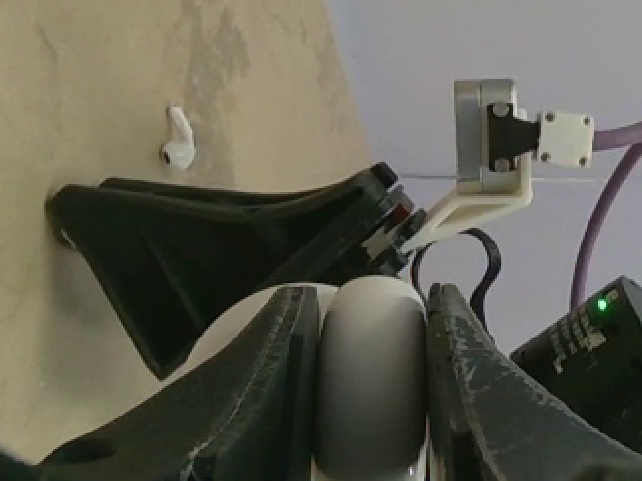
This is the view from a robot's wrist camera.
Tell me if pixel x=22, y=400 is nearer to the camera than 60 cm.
Yes.

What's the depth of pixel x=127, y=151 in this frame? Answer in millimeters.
Approximately 360 mm.

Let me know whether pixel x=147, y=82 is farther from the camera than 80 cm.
No.

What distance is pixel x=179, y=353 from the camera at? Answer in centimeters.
Approximately 28.6 cm.

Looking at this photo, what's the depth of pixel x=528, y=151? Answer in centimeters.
Approximately 25.9 cm.

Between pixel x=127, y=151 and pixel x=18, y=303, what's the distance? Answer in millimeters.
Approximately 97 mm.

